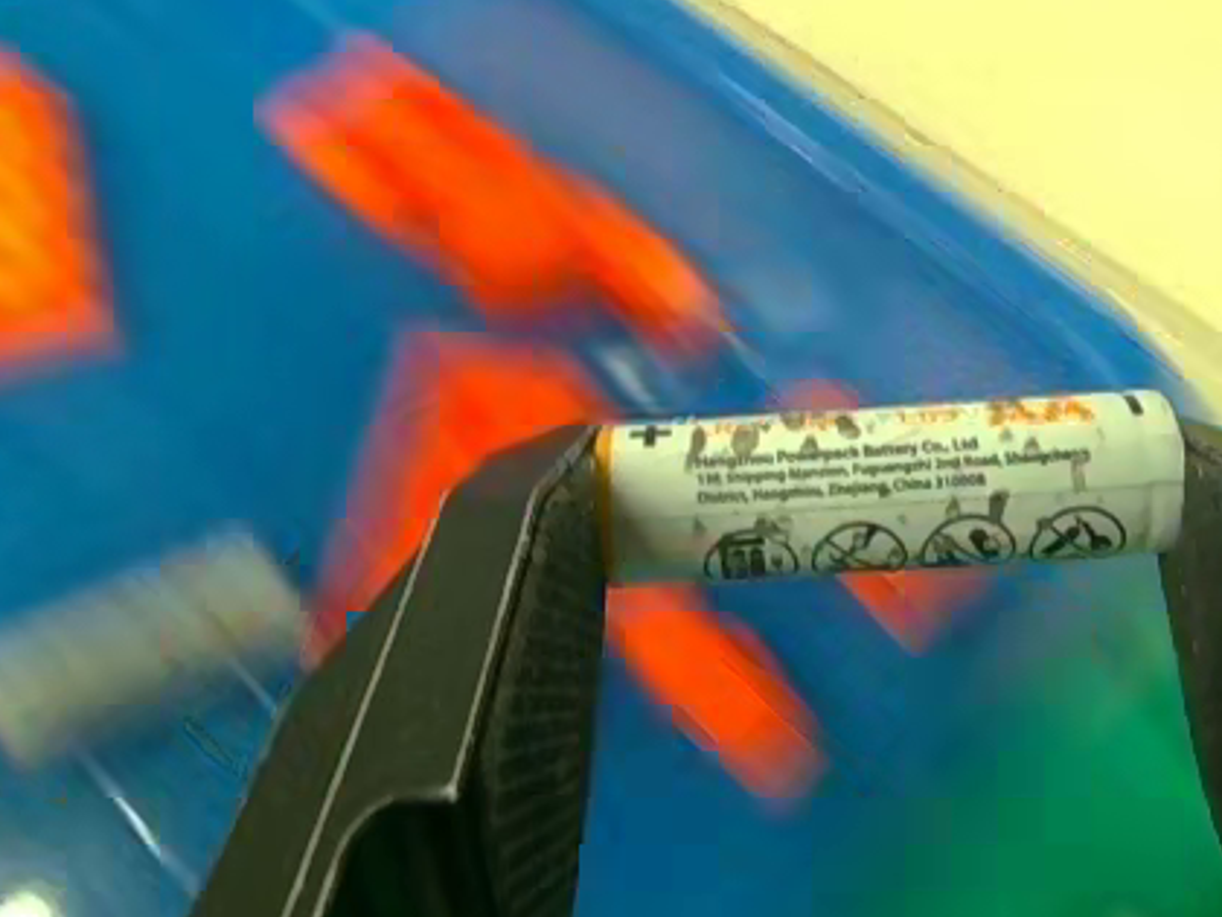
(1) What would you say the width of the small silver-grey cylindrical battery is? Report lengths in millimetres.
Solution: 13
(2) Can you estimate how long the small silver-grey cylindrical battery is? Report lengths in millimetres.
Solution: 46
(3) How far from the camera would you say the small silver-grey cylindrical battery is? Report lengths in millimetres.
Solution: 94
